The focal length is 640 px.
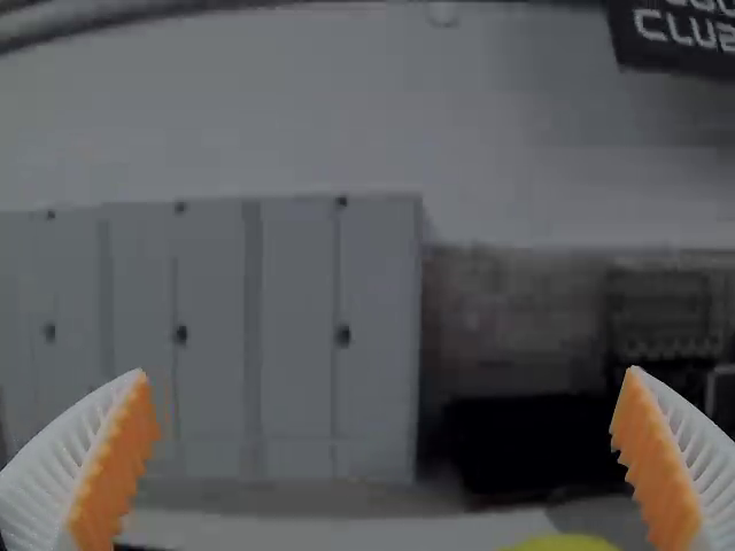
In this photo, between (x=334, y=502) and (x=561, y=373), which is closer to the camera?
(x=334, y=502)

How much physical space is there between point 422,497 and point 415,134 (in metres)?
2.355

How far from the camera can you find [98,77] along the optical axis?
4194mm

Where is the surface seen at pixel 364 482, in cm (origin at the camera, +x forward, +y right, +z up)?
(375.6, -6.9, -120.1)

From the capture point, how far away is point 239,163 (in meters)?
4.195

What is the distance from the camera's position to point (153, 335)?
3708 millimetres

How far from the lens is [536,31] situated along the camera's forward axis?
4.187 m

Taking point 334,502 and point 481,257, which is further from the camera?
point 481,257

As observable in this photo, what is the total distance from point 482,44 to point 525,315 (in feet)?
6.382

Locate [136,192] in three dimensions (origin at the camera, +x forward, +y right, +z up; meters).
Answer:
(4.173, -1.697, 0.674)

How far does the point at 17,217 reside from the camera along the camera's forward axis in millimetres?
3628

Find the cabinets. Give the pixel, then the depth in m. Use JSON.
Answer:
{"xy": [299, 344], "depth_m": 3.719}

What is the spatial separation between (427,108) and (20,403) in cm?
349.8

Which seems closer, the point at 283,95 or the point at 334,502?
the point at 334,502

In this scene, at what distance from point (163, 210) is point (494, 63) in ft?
8.086

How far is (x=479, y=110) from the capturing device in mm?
4195

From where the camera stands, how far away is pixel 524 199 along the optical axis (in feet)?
13.813

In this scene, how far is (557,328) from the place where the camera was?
13.906 feet
